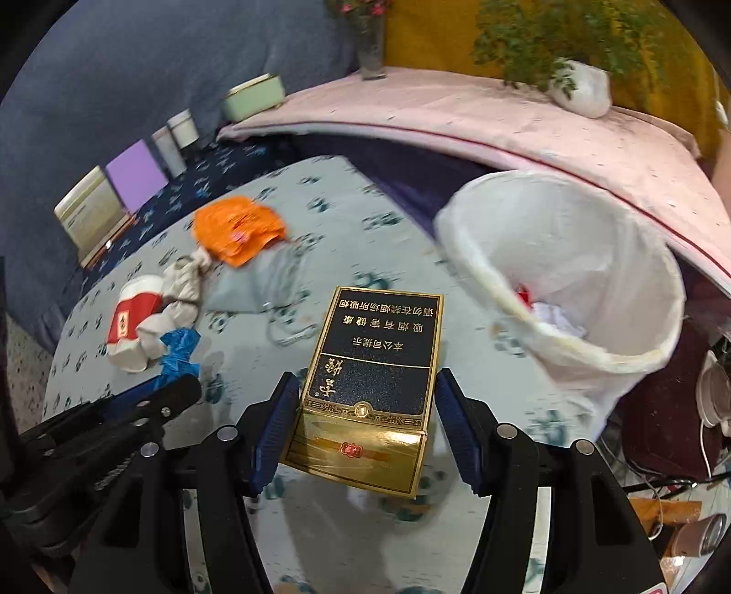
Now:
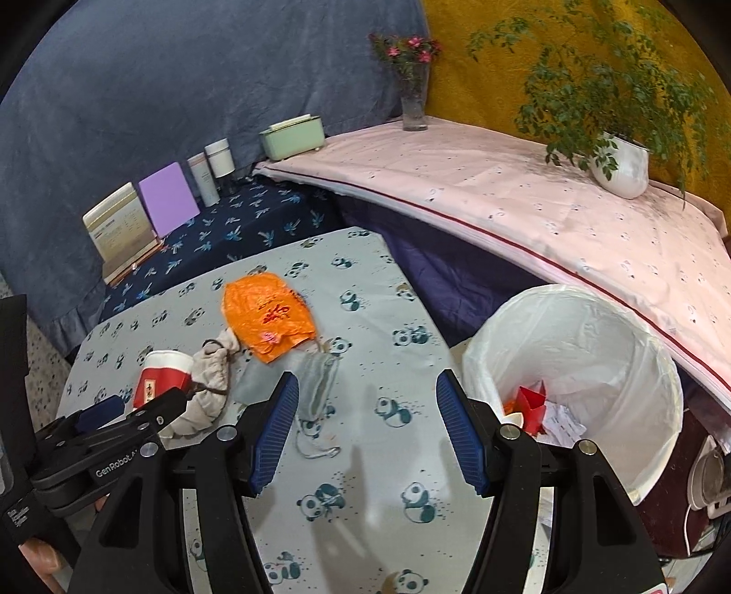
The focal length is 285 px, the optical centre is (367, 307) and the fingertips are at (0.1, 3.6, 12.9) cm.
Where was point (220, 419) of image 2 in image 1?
[192, 330]
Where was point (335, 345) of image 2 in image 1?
[305, 240]
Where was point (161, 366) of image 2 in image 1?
[133, 295]
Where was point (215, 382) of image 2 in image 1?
[186, 292]
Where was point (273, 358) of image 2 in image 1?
[244, 262]
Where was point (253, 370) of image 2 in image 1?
[225, 278]
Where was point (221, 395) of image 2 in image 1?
[192, 305]
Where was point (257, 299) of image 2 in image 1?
[227, 217]
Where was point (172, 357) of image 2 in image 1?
[144, 283]
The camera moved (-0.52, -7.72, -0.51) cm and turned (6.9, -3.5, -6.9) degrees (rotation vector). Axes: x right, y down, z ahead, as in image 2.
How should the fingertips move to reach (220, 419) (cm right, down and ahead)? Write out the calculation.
Same point in image 1: (192, 330)
Lens distortion: too large to triangulate
Depth by eye ≈ 23.5 cm
Right of the camera ≈ -14.4 cm
Down from the camera ≈ 10.9 cm
Offset = (right, down, depth) - fingertips = (-14.4, 10.9, 23.5) - (0.1, 3.6, 12.9) = (-14.5, 7.3, 10.6) cm
Is that point where the fingertips would close? no
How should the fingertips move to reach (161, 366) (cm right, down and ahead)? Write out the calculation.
Same point in image 1: (133, 295)
Lens distortion: too large to triangulate
Depth by eye ≈ 24.0 cm
Right of the camera ≈ -22.1 cm
Down from the camera ≈ 6.3 cm
Offset = (right, down, depth) - fingertips = (-22.1, 6.3, 24.0) - (0.1, 3.6, 12.9) = (-22.2, 2.7, 11.1) cm
Is that point where the fingertips would close? no
